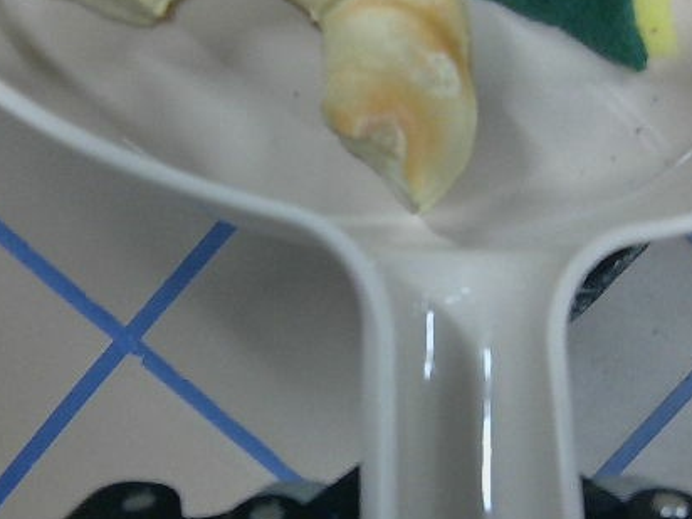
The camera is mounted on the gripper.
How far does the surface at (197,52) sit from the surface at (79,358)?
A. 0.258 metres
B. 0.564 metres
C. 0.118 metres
A.
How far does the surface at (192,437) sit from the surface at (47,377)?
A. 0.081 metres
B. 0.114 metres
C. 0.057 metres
A.
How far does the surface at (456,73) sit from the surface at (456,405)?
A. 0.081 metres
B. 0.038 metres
A.
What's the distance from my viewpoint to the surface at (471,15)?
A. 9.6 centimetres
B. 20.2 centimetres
B.
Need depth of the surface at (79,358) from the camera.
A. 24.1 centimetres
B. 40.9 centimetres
B.
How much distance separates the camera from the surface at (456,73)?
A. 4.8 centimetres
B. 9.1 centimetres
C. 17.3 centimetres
C.
